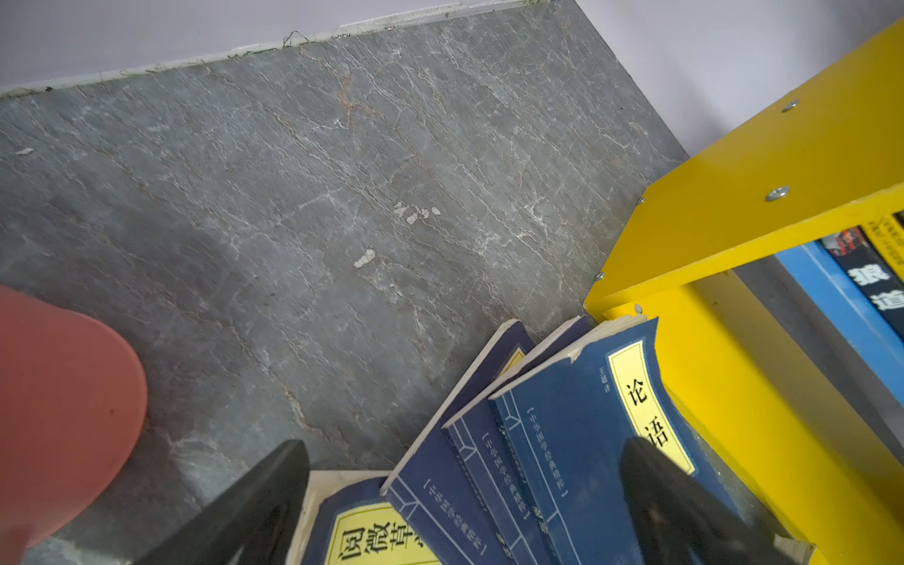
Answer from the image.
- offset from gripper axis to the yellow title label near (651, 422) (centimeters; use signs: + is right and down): (13.5, 9.3)
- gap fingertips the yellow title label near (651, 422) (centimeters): 18.7
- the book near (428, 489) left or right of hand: left
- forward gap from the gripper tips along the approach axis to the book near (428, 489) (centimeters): 4.2
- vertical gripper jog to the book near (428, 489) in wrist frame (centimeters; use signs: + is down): 8.0
